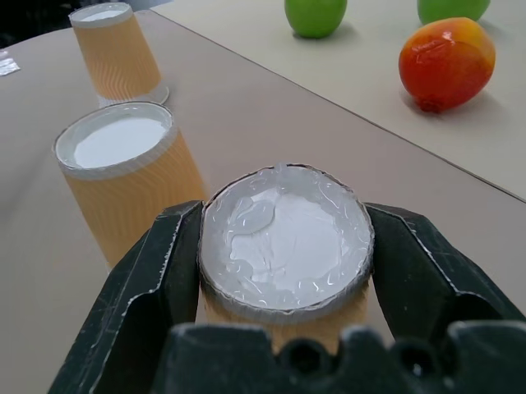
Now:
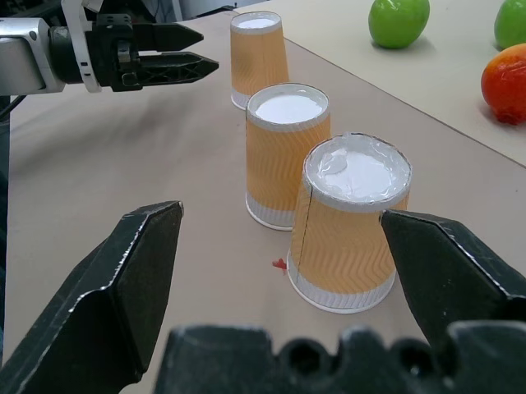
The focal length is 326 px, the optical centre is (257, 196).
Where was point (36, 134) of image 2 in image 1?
out of view
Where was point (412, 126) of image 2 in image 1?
[329, 125]
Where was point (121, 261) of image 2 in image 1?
on the gripper
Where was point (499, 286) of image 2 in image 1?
on the gripper
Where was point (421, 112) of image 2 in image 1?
[340, 107]
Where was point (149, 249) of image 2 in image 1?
on the gripper
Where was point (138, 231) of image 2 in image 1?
on the gripper
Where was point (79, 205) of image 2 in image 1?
out of view
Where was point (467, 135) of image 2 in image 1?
[389, 130]
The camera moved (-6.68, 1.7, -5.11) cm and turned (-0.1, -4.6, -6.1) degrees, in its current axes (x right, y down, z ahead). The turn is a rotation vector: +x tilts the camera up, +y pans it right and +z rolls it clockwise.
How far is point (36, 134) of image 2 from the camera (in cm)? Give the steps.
Same point in image 1: out of view, so can't triangulate
Estimated depth ~ 37.0 cm
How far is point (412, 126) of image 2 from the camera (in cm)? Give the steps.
Same point in image 1: (329, 125)
Lens distortion: small
With the camera's turn undone = (329, 125) rotated by (0.1, 4.6, 6.1) degrees = (364, 132)
Shift in x = 364 - 412 = -48 px
Pixels from centre = 364 - 257 = 107 px
Depth = (focal length * move right - pixels from centre * move ahead) / shift = (326 * (-6.68) - 107 * (-5.11)) / (-48) = (-2177.68 - (-546.77)) / (-48) = -1630.91 / (-48) = 34.0 cm
